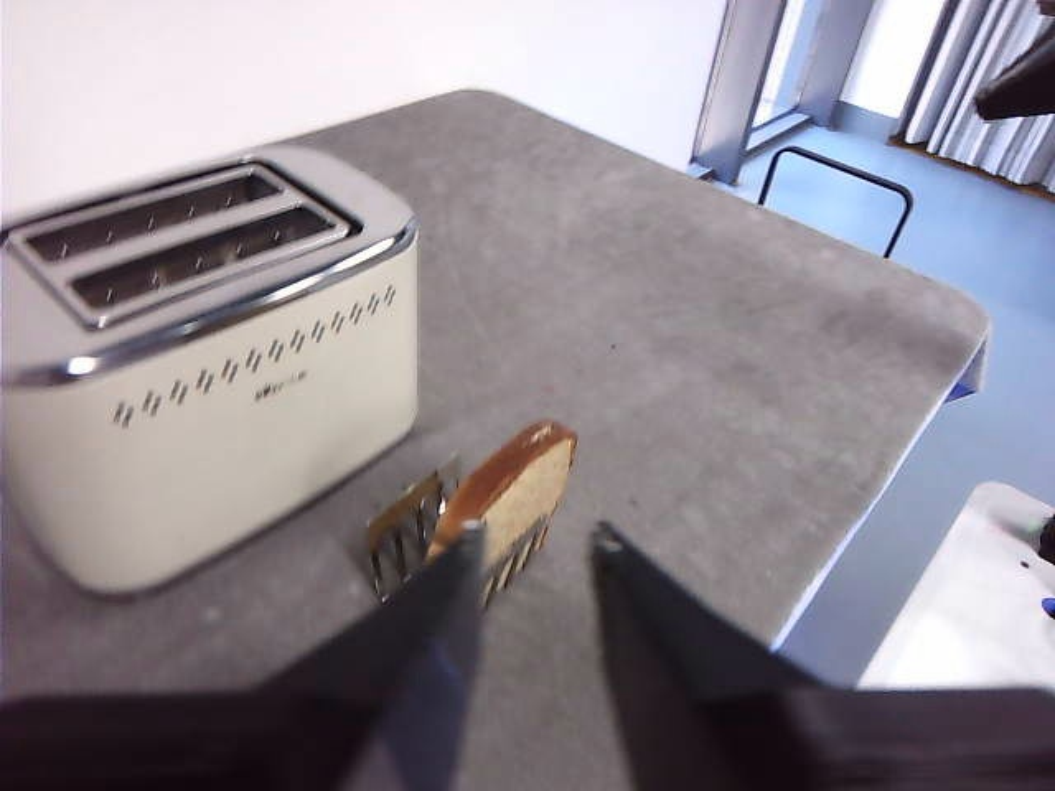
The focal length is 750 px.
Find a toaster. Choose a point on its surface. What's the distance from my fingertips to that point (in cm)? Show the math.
Where the fingertips would meet: at (539, 547), depth: about 13.3 cm
Toaster: at (210, 322), depth: about 36.4 cm
Forward = object depth - fingertip depth = 36.4 - 13.3 = 23.1 cm
Right of the fingertips: about -16.0 cm
Down from the fingertips: about -6.3 cm
Total distance = sqrt(forward^2 + right^2 + down^2) = sqrt(23.1^2 + (-16.0)^2 + (-6.3)^2) = 28.8 cm
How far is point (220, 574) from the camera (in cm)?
46.3
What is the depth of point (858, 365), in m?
0.70
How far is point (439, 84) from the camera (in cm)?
109.6
